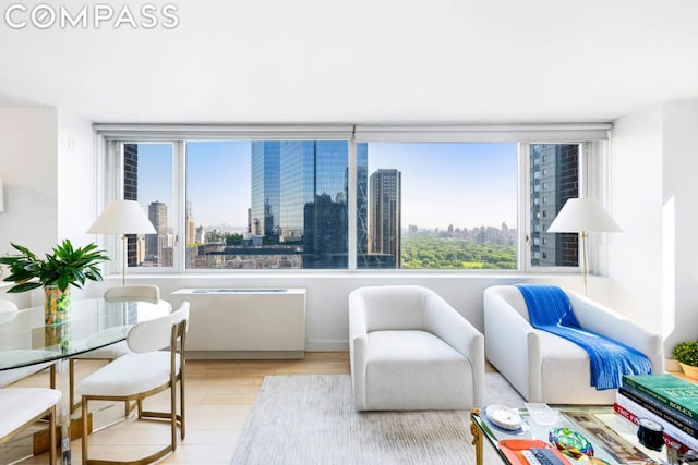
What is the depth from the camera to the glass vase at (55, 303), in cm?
201.8
